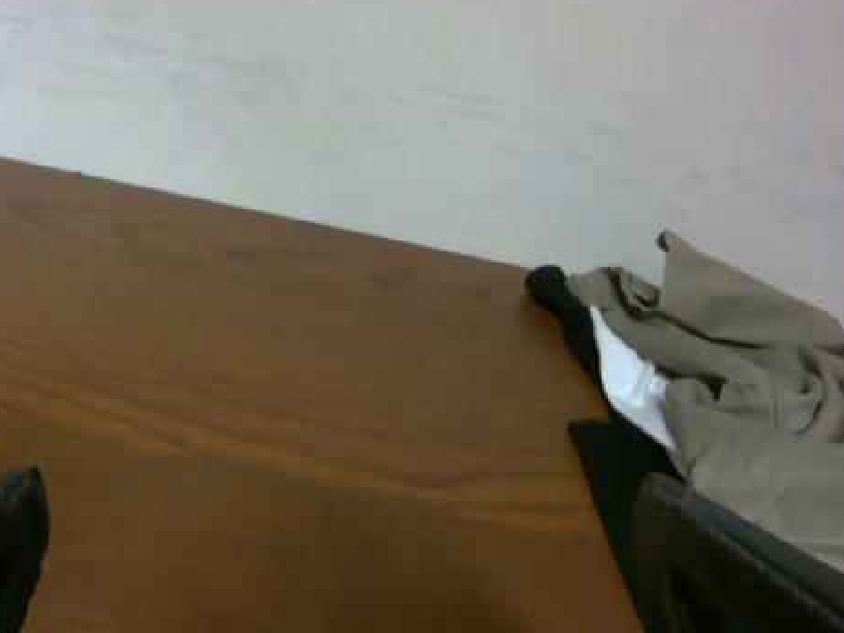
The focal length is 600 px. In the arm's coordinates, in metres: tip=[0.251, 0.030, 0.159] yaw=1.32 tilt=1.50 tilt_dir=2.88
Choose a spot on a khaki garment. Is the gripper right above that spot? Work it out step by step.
Khaki garment: pixel (797, 425)
Spot straight below the gripper: below the image
Error right in the image ≈ 0.270 m
Error up in the image ≈ 0.191 m
Image right, in the arm's axes = (cos(yaw), sin(yaw)) = (cos(1.32), sin(1.32)) = (0.248, 0.969)
Image up, in the arm's axes = (-sin(yaw), cos(yaw)) = (-0.969, 0.248)
Move = error right × image right + error up × image up = 0.270 × (0.248, 0.969) + 0.191 × (-0.969, 0.248) = (-0.118, 0.309) m
New position = tip + move = (0.251, 0.030) + (-0.118, 0.309) = (0.133, 0.339) m
Length of the move = √((-0.118)² + 0.309²) = 0.331 m
Lined up (within 0.02 m)? 0.331 ≥ 0.02, so no
